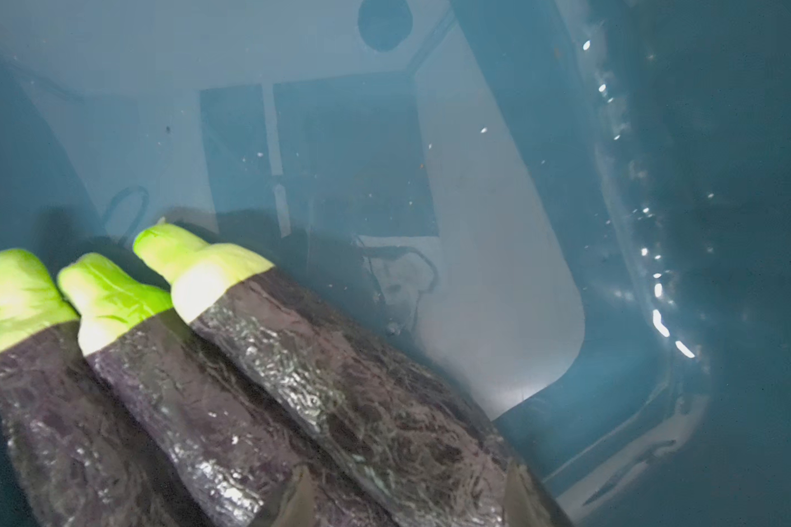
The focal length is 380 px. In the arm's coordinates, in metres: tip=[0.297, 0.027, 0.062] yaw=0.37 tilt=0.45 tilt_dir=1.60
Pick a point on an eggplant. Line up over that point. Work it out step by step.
Eggplant: at (235, 446)
Going straight down, the gripper lands at: (406, 465)
Offset right in the picture ≈ -0.045 m
Offset up in the picture ≈ 0.006 m
Picture right, in the arm's axes = (cos(yaw), sin(yaw)) = (cos(0.37), sin(0.37)) = (0.932, 0.362)
Picture up, in the arm's axes = (-sin(yaw), cos(yaw)) = (-0.362, 0.932)
Move = offset right · picture right + offset up · picture up = -0.045 · (0.932, 0.362) + 0.006 · (-0.362, 0.932) = (-0.044, -0.011) m
Target = tip + move = (0.297, 0.027) + (-0.044, -0.011) = (0.253, 0.016) m
Distance to move = √((-0.044)² + (-0.011)²) = 0.045 m
Lined up already (within 0.02 m)? 0.045 ≥ 0.02, so no
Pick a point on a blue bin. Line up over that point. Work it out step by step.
Blue bin: at (560, 131)
Going straight down, the gripper lands at: (406, 465)
Offset right in the picture ≈ 0.067 m
Offset up in the picture ≈ 0.097 m
Picture right, in the arm's axes = (cos(yaw), sin(yaw)) = (cos(0.37), sin(0.37)) = (0.932, 0.362)
Picture up, in the arm's axes = (-sin(yaw), cos(yaw)) = (-0.362, 0.932)
Move = offset right · picture right + offset up · picture up = 0.067 · (0.932, 0.362) + 0.097 · (-0.362, 0.932) = (0.027, 0.115) m
Target = tip + move = (0.297, 0.027) + (0.027, 0.115) = (0.324, 0.142) m
Distance to move = √(0.027² + 0.115²) = 0.118 m
Lined up already (within 0.02 m)? 0.118 ≥ 0.02, so no
